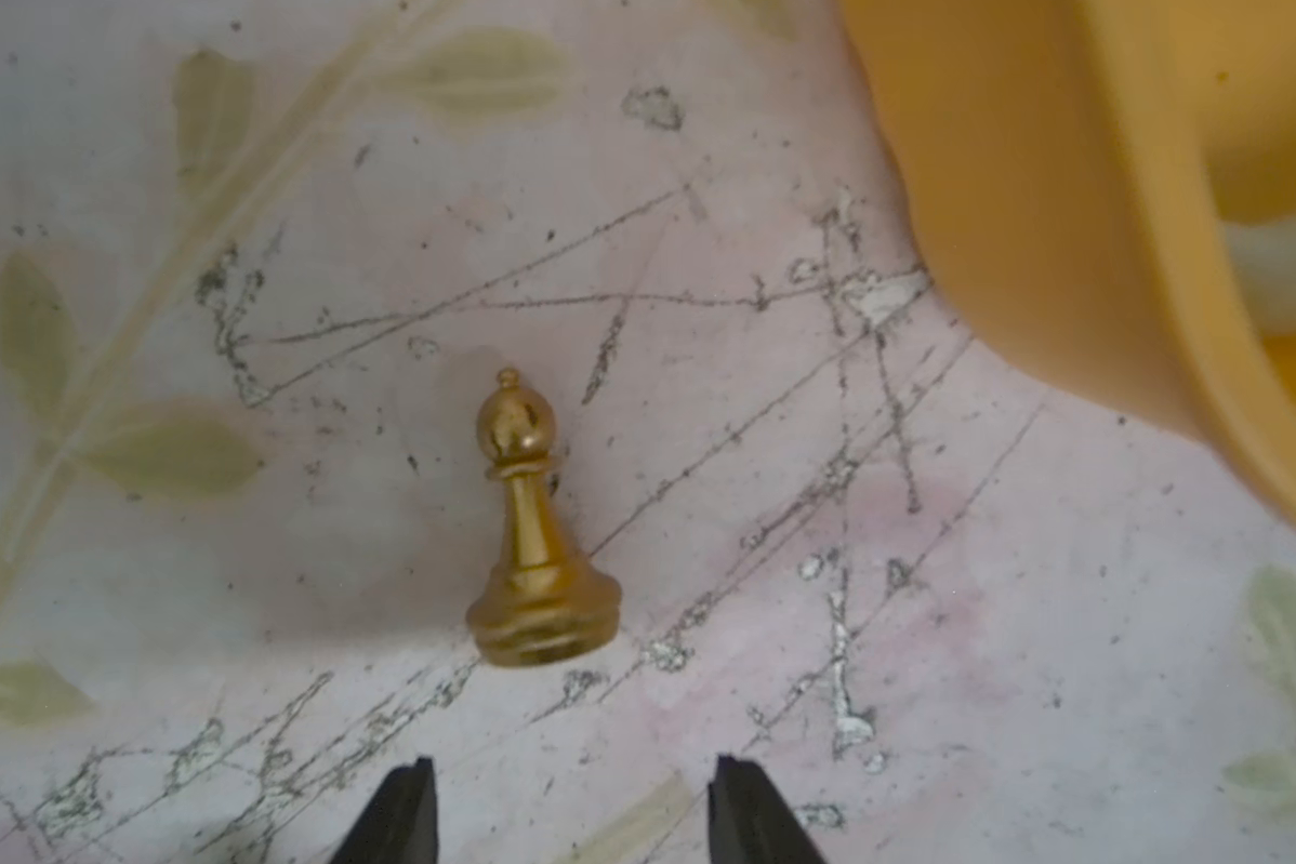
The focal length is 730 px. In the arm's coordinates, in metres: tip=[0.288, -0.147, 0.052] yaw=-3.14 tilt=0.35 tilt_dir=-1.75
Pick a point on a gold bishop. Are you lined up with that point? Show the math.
Gold bishop: at (537, 541)
Spot straight below the gripper: (561, 661)
Error right in the image ≈ -0.004 m
Error up in the image ≈ 0.026 m
Image right, in the arm's axes = (cos(yaw), sin(yaw)) = (cos(-3.14), sin(-3.14)) = (-1.000, -0.002)
Image up, in the arm's axes = (-sin(yaw), cos(yaw)) = (0.002, -1.000)
Move = error right · image right + error up · image up = -0.004 · (-1.000, -0.002) + 0.026 · (0.002, -1.000) = (0.004, -0.026) m
New position = tip + move = (0.288, -0.147) + (0.004, -0.026) = (0.292, -0.173) m
Distance to move = √(0.004² + (-0.026)²) = 0.026 m
Lined up (within 0.02 m)? 0.026 ≥ 0.02, so no
